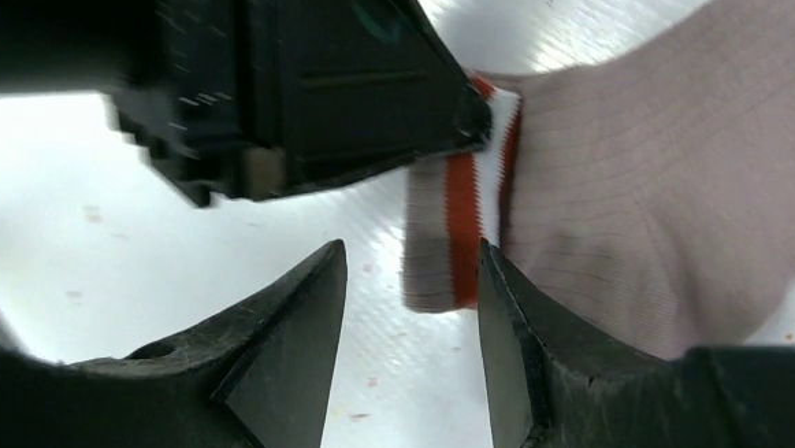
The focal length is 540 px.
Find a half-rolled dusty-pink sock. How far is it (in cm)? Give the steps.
Location: (683, 180)
Edges: (657, 38), (780, 299)
Span in the image = √((780 - 657)² + (299 - 38)²) = 289 px
Actual span ≈ 8.7 cm
Depth = focal length × actual span / span in the image = 540 × 8.7 / 289 = 16.3 cm
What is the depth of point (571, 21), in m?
0.182
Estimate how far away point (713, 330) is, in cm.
16.2
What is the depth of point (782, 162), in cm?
15.8
